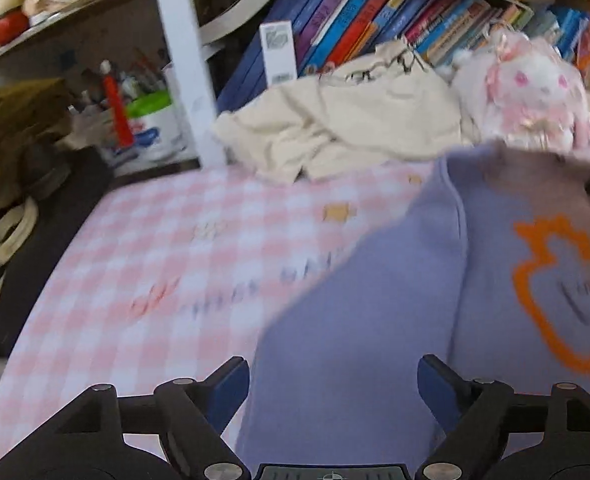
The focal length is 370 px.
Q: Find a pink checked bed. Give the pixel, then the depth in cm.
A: (142,247), 40 cm
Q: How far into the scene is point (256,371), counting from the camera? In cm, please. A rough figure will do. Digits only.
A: 24
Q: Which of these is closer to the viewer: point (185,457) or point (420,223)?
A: point (185,457)
